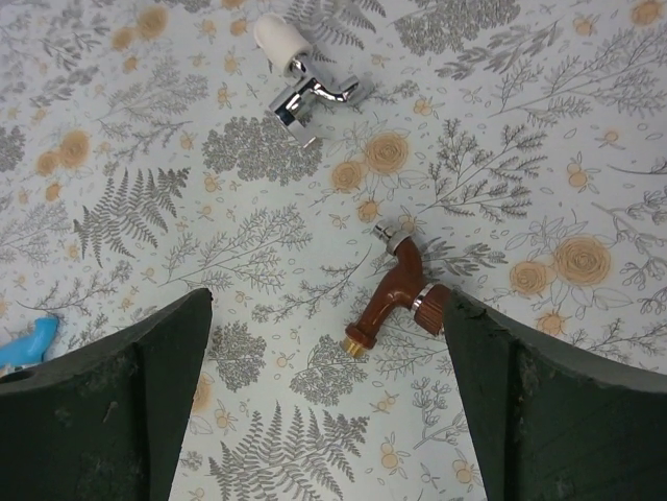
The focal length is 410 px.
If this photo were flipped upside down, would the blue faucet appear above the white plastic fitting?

Yes.

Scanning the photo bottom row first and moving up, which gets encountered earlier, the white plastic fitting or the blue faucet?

The blue faucet.

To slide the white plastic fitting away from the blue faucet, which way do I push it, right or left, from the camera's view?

Right.

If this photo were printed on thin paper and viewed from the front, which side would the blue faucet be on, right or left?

Left.

